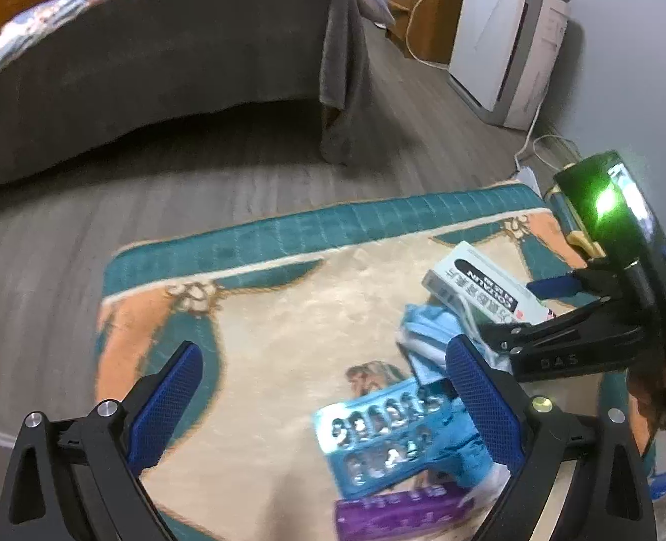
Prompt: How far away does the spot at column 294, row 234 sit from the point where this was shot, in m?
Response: The camera is 0.268 m from the spot at column 294, row 234.

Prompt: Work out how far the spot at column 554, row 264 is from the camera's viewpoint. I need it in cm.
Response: About 27.0 cm.

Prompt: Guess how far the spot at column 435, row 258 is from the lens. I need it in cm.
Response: Depth: 26.9 cm.

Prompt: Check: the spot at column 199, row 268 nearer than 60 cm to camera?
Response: yes

